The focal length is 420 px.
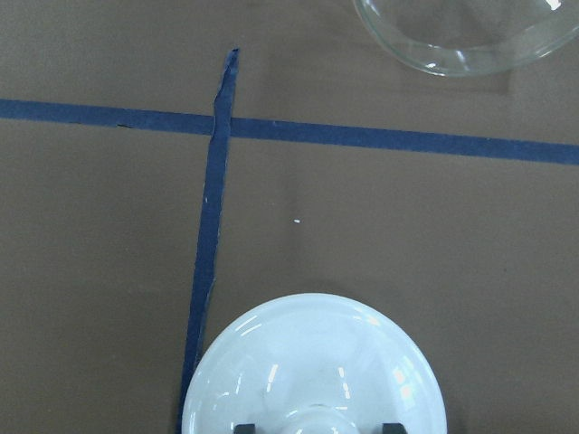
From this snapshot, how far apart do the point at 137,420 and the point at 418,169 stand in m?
0.169

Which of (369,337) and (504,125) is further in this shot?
(504,125)

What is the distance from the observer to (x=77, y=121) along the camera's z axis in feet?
0.662

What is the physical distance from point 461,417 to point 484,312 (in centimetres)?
4.7

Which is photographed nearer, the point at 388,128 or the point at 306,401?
the point at 306,401

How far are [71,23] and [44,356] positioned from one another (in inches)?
6.34

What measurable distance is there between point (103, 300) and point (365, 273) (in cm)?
11.9

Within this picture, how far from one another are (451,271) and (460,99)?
0.082 metres

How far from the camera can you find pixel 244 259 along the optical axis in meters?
0.192

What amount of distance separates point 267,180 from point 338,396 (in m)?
0.100

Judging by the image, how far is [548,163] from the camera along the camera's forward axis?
0.647 ft

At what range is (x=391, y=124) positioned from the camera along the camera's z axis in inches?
7.87

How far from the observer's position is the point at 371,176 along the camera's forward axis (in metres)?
0.197

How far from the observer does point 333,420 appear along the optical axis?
17.3 cm

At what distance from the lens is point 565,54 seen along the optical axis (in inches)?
8.03

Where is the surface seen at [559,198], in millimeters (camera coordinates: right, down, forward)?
(125, -10, 195)

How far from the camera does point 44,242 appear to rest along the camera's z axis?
0.194 metres

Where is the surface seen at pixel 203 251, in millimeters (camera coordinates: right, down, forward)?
(-40, 15, 193)

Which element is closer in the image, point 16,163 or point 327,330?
point 327,330

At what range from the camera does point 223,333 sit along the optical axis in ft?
0.588

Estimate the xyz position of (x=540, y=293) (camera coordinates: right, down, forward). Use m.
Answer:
(0.113, 0.033, 0.189)
